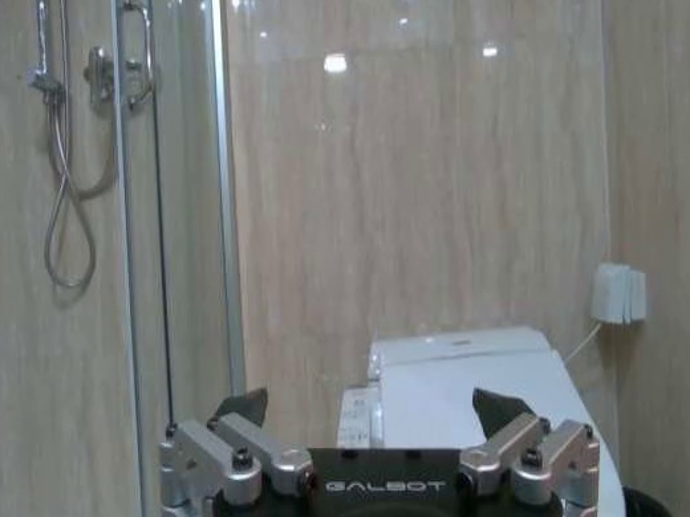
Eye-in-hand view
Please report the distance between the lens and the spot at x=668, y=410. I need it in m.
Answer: about 0.99 m
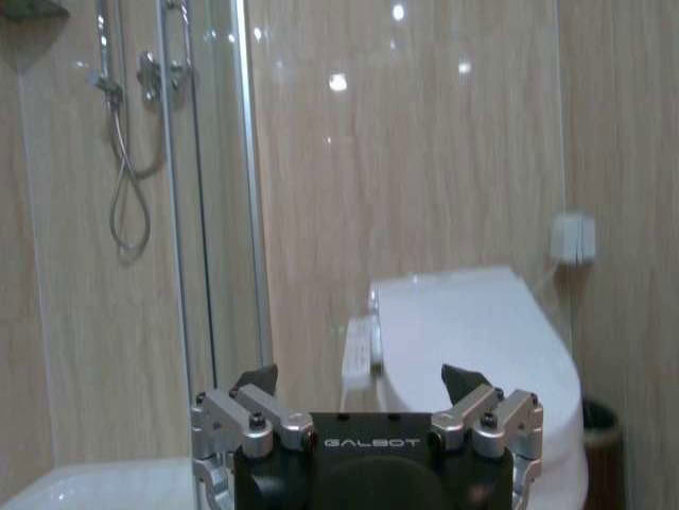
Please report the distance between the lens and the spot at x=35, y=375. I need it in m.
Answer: about 1.24 m
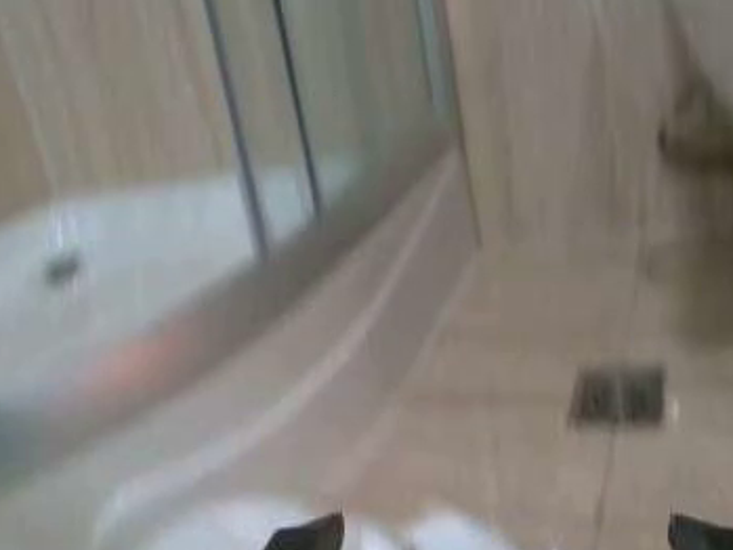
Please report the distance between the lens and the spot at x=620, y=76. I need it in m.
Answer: about 0.94 m
